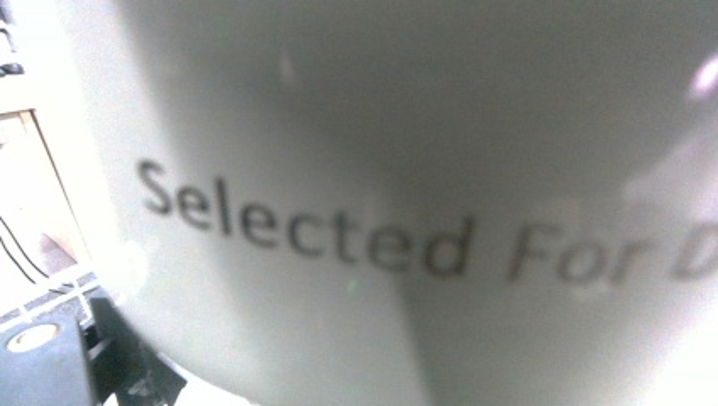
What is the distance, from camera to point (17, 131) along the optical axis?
1.14 metres

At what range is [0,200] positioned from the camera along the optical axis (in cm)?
114.6
